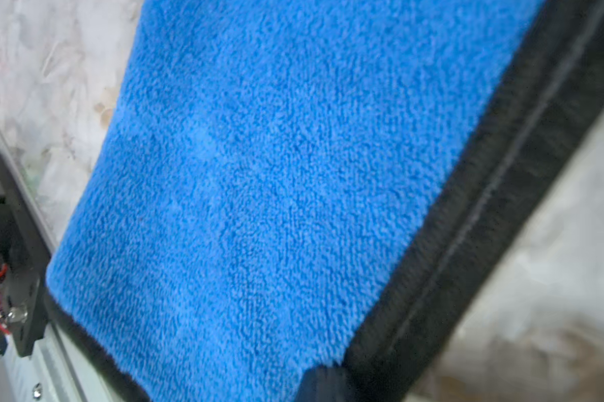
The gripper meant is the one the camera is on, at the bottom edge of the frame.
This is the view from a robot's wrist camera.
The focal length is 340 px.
How much farther forward along the approach axis is the black-edged blue terry dishcloth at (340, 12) than the fingertips, in centimeters?
Answer:
3.9 cm
pointing at the black-edged blue terry dishcloth: required horizontal and vertical move
(in centimeters)
Answer:
Right by 0.2 cm, up by 8.7 cm
